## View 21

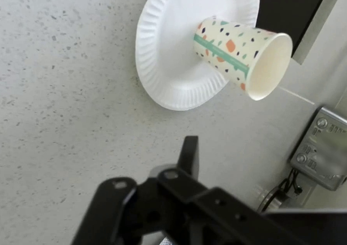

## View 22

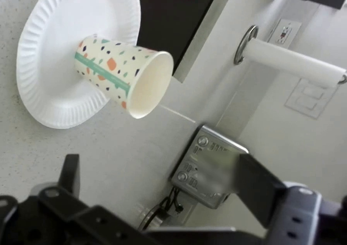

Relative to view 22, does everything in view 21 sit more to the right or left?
right
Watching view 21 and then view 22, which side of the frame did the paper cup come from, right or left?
right
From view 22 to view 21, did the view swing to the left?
yes
